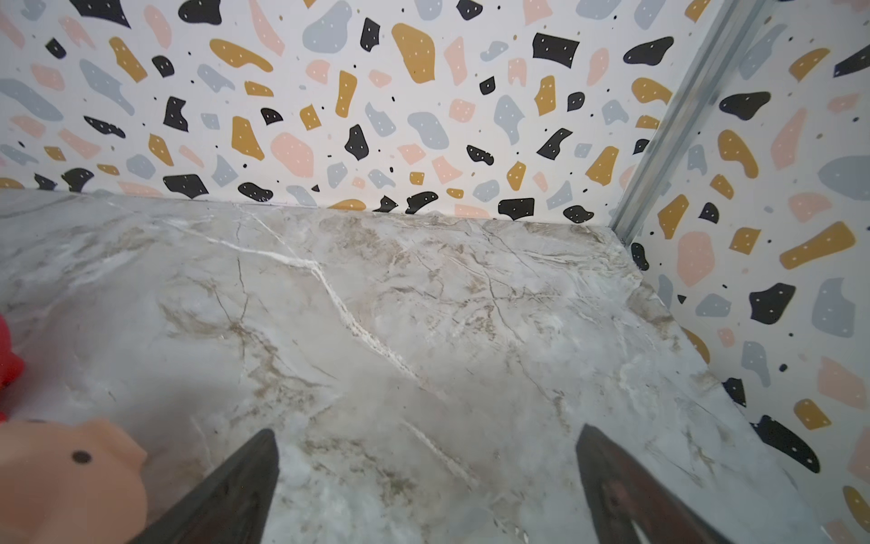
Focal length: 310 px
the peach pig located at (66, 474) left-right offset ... 0.157 meters to the left.
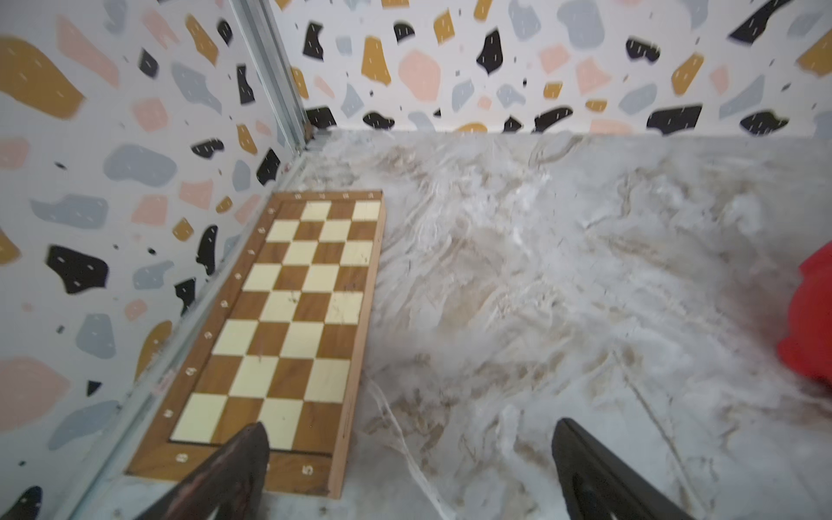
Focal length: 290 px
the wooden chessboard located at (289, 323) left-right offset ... 0.089 meters to the left.
